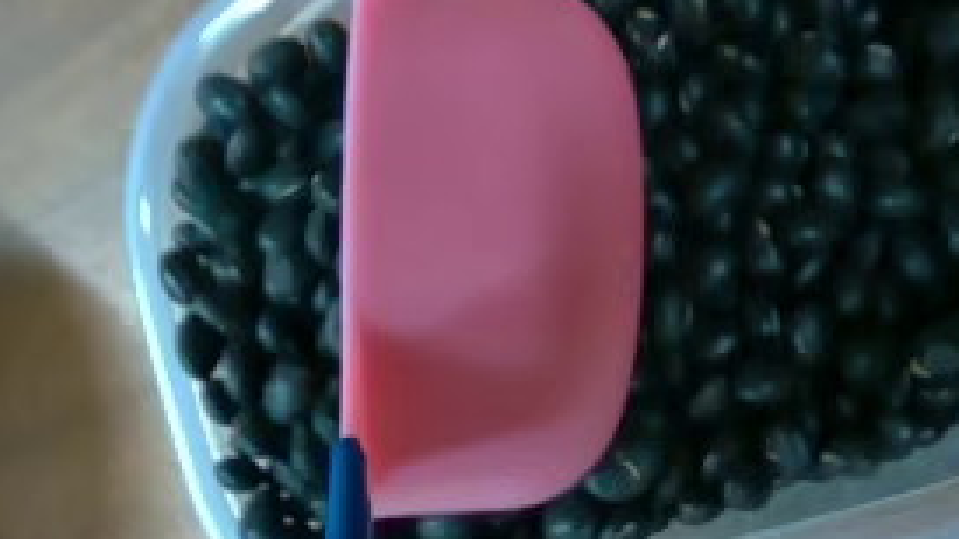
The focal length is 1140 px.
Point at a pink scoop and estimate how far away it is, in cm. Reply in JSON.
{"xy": [495, 155], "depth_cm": 13.6}
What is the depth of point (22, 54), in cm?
33.1
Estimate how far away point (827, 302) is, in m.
0.171
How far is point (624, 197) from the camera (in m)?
0.139
